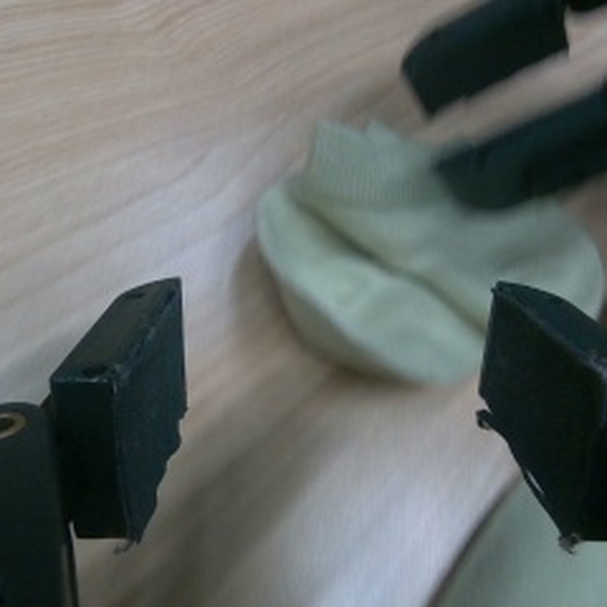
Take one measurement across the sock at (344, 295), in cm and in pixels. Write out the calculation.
Real span ≈ 6.7 cm
Opposite edges: (258, 222), (445, 381)
Span in pixels = √((445 − 258)² + (381 − 222)²) = 245 px
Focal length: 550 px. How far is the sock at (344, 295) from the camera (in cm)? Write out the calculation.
Depth = focal length × real span / span in pixels = 550 × 6.7 / 245 = 15.0 cm
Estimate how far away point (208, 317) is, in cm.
13.8
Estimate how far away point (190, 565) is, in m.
0.112
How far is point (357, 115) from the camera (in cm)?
18.8
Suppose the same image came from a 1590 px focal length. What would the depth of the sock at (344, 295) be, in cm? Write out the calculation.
Depth = focal length × real span / span in pixels = 1590 × 6.7 / 245 = 43.5 cm
